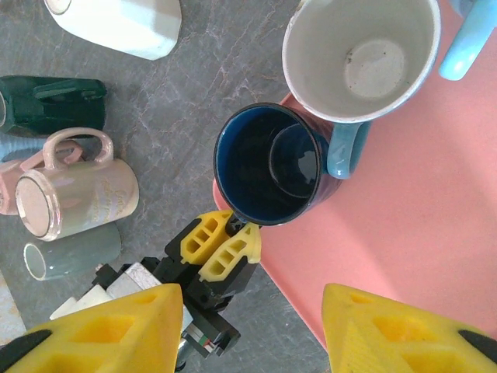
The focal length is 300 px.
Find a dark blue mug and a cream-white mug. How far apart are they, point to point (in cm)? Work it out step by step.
Dark blue mug: at (272, 174), depth ≈ 28.7 cm
Cream-white mug: at (64, 200), depth ≈ 33.2 cm
Gap in the image plane ≈ 22.7 cm
Depth gap = 33.2 − 28.7 = 4.5 cm
Straight-line distance = √(gap in the image plane² + depth gap²) = √(22.7² + 4.5²) = 23.1 cm
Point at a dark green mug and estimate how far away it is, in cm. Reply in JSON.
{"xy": [39, 105], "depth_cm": 35.3}
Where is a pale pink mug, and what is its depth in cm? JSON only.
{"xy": [12, 170], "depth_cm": 39.1}
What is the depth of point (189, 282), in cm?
23.4
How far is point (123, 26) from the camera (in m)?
0.288
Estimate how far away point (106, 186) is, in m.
0.377
